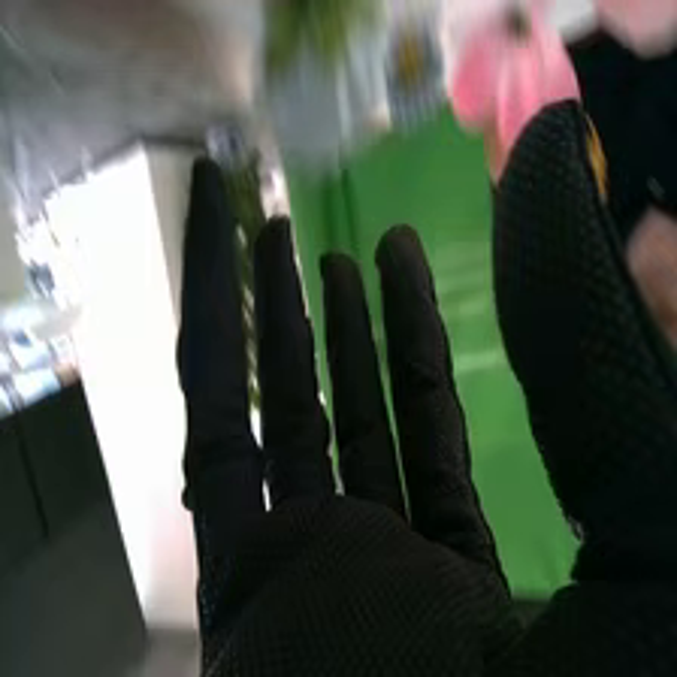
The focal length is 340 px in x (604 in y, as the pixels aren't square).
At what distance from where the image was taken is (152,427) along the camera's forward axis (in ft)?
7.563

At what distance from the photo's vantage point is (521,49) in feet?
0.670

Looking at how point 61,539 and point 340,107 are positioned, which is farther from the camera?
point 61,539

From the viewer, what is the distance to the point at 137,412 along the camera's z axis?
2.313m

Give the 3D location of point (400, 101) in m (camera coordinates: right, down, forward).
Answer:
(0.033, -0.074, 0.192)

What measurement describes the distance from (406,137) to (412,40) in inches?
45.55

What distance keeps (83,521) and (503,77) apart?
2.630 ft

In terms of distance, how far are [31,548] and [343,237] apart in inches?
41.21

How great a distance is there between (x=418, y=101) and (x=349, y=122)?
0.330ft

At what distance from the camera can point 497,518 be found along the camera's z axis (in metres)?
1.371

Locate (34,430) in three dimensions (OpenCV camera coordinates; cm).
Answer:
(-53.3, 9.2, 58.7)

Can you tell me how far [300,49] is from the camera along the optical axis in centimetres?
10.2

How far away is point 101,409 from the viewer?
2357mm

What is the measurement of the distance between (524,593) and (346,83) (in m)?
1.594

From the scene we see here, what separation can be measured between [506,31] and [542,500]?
1.379 metres

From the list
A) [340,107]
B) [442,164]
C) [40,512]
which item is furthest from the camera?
[442,164]

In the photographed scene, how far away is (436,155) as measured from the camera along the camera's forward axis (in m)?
1.268

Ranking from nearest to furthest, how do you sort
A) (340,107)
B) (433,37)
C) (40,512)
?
(340,107) < (433,37) < (40,512)

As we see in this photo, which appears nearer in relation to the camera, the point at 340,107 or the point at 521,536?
the point at 340,107

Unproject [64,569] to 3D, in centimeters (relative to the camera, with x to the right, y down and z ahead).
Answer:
(-51.1, 24.3, 62.5)

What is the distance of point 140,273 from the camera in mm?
2196

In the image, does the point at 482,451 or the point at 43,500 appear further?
the point at 482,451

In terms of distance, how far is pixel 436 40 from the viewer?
7.52 inches
